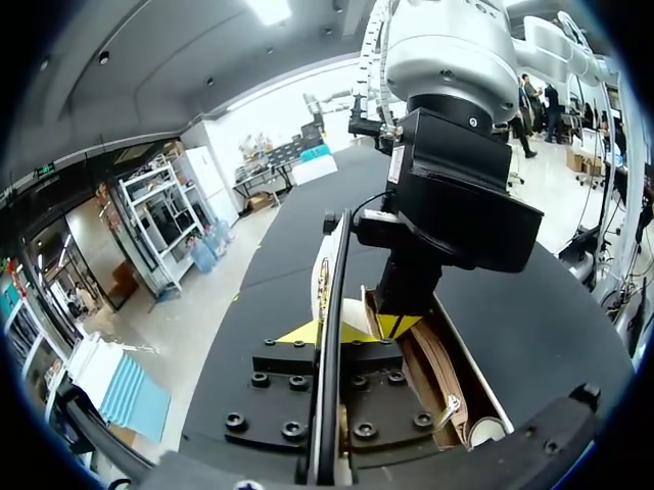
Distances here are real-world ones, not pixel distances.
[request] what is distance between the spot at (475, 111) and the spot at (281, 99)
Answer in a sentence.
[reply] The spot at (281, 99) lies at a distance from the spot at (475, 111) of about 6.18 m.
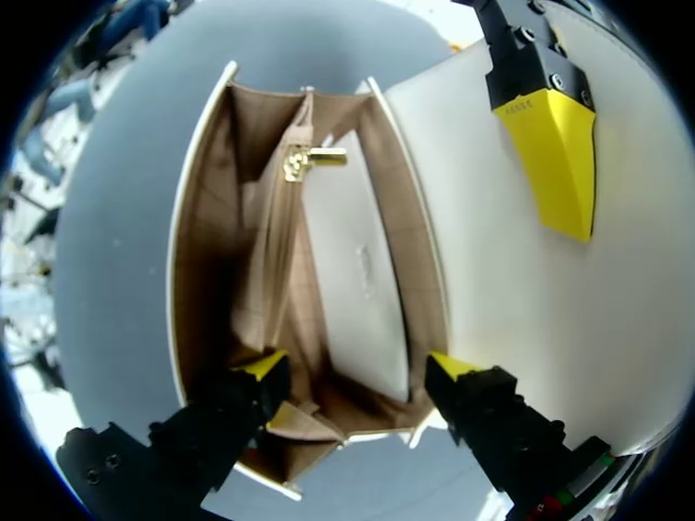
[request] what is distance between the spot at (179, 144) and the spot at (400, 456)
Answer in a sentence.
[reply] The spot at (400, 456) lies at a distance from the spot at (179, 144) of about 0.42 m.
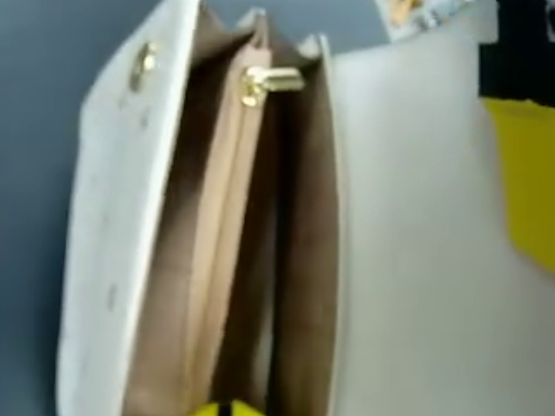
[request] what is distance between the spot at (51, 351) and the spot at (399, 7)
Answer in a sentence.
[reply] The spot at (399, 7) lies at a distance from the spot at (51, 351) of about 3.31 m.
